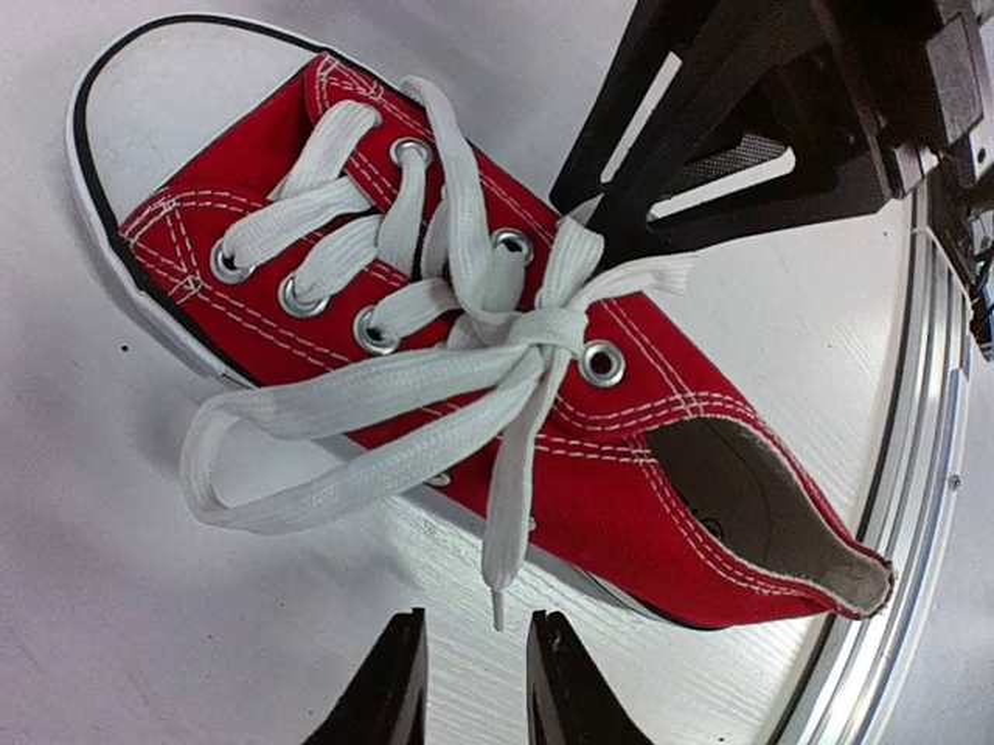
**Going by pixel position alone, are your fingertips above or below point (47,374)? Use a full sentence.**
The fingertips appear below point (47,374) in the picture.

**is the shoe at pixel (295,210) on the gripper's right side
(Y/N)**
N

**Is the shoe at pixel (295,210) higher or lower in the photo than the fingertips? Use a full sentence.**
The shoe at pixel (295,210) is higher in the photo.

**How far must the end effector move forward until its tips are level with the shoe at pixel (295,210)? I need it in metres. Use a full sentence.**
The fingertips would draw level with the shoe at pixel (295,210) after a forward move of 0.039 m.

